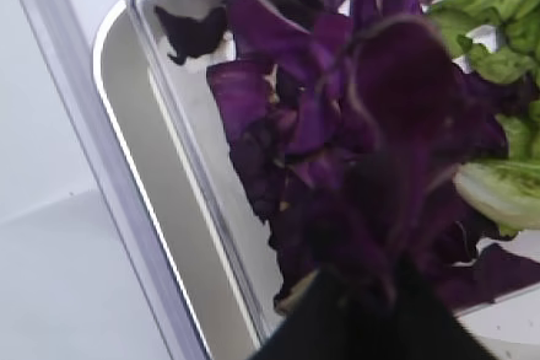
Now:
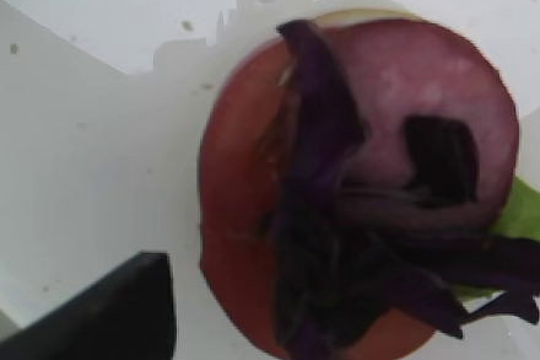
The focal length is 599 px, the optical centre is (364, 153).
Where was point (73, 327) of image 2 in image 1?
on the gripper
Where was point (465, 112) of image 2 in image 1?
out of view
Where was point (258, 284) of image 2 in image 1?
out of view
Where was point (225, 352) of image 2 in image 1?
out of view
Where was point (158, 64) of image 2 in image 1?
out of view
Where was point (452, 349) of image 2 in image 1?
out of view
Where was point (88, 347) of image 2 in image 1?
on the gripper
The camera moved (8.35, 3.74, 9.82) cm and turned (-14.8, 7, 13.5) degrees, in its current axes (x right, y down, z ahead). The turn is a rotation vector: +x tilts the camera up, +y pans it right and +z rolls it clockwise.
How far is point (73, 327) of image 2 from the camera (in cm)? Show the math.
Match in image 1: it moves with the camera, so can't triangulate
Depth by eye ≈ 8.7 cm
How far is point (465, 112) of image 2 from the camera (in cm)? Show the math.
Match in image 1: out of view, so can't triangulate
Depth by eye ≈ 13.6 cm
